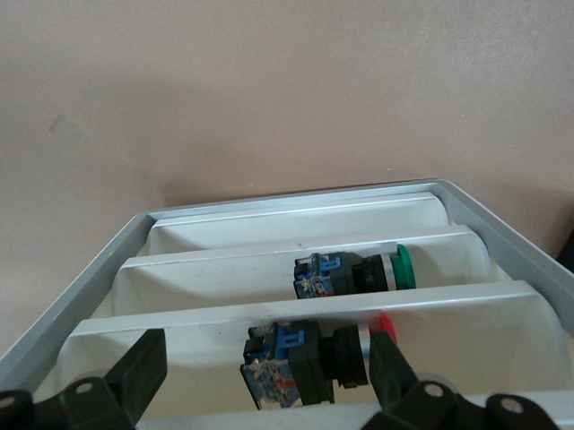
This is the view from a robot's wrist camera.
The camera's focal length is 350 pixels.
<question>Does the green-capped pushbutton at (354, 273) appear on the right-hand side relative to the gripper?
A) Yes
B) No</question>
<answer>A</answer>
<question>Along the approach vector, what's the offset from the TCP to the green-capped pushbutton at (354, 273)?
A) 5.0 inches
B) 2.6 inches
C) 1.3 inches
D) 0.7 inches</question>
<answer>B</answer>
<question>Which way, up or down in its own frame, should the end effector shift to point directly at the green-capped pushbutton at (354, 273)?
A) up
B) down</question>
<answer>A</answer>
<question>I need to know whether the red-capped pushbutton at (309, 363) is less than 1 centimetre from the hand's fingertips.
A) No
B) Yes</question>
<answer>A</answer>
